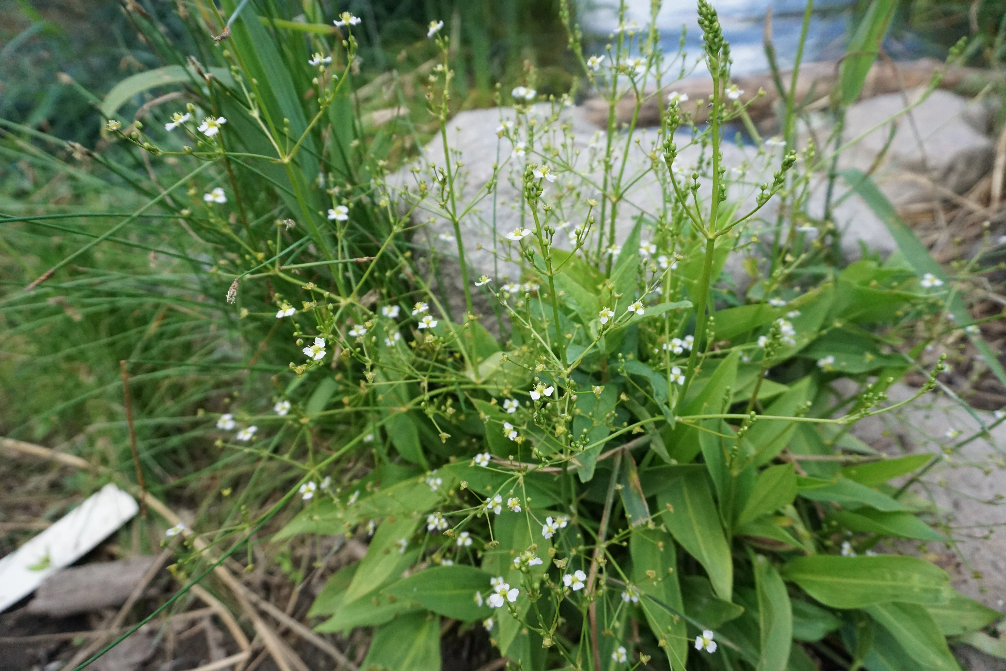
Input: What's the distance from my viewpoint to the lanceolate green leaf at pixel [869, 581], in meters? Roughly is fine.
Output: Estimated at 0.49 m.
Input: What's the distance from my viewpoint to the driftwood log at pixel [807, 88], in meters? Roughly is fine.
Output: Estimated at 1.12 m.
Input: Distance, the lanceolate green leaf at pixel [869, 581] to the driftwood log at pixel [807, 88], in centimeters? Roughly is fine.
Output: It comes to 90 cm.
